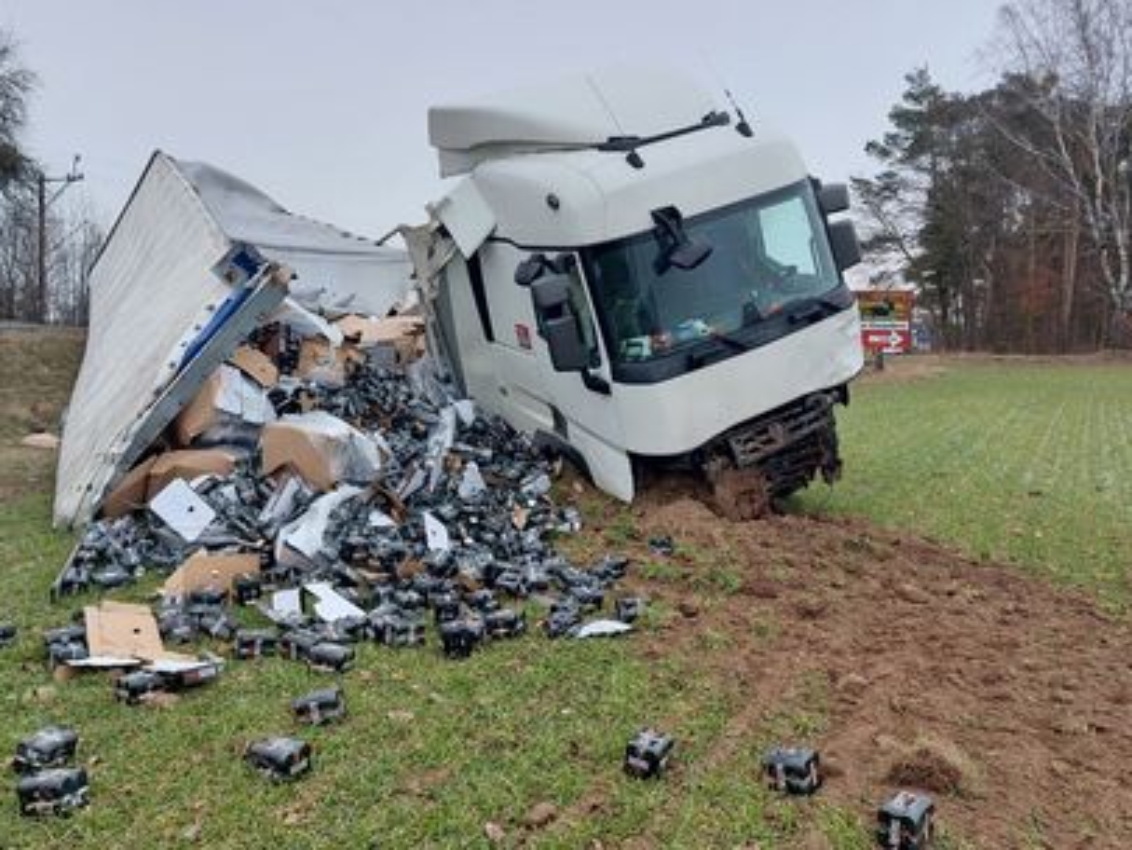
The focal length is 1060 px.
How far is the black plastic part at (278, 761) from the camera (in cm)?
348.6
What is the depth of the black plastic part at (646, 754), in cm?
352.3
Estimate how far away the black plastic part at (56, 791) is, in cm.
322.7
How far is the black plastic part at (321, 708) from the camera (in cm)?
399.2
